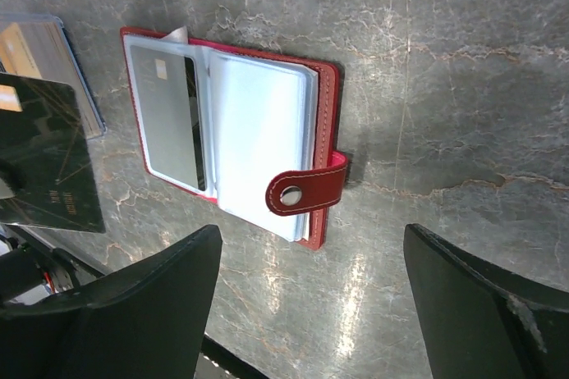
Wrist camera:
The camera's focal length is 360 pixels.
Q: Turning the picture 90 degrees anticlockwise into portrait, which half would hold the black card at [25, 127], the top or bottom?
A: bottom
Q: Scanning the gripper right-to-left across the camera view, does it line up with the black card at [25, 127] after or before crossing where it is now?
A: after
